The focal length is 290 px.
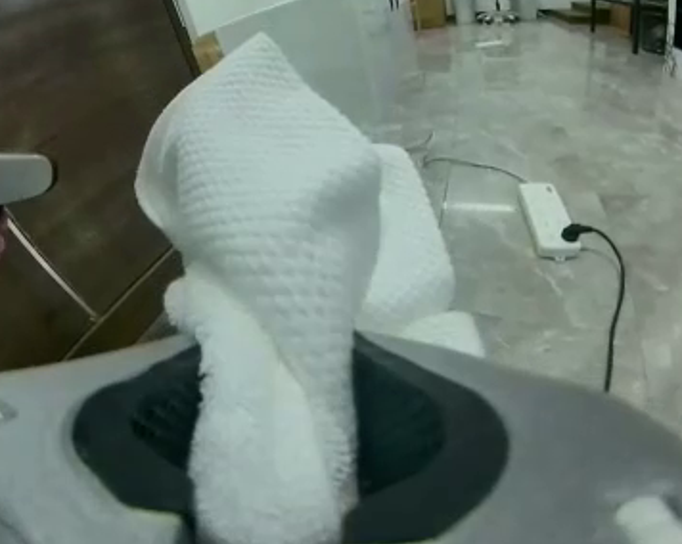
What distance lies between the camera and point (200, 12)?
2960 mm

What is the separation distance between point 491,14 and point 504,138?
3.321 meters

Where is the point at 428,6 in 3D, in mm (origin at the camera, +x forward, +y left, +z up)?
(2678, -1287, 3220)

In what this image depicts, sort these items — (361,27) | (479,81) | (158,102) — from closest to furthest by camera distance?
(158,102) < (361,27) < (479,81)

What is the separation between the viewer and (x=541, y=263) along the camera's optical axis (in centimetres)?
54.4

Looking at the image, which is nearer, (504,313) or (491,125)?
(504,313)

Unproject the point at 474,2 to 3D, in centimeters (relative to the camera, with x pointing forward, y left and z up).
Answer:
(258.7, -190.9, 322.6)

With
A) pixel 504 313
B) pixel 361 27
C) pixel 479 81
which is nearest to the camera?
pixel 504 313

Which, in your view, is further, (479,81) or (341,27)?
(479,81)

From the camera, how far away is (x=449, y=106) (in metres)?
1.118

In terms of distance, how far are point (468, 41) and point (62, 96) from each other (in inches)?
117.21

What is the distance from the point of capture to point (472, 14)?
2.698 m

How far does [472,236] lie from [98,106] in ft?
2.400

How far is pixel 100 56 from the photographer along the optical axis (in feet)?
0.772

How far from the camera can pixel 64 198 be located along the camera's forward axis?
266 mm

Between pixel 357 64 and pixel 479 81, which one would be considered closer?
pixel 357 64

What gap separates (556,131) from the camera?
828 mm

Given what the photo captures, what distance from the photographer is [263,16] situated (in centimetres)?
84.5

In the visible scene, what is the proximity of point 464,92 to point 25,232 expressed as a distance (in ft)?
5.273

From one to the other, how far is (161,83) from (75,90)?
0.145 meters

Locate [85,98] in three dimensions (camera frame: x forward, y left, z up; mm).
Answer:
(243, 338, 210)

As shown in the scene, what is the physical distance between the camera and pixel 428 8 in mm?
2696

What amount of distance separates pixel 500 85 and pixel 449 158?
79.6 centimetres
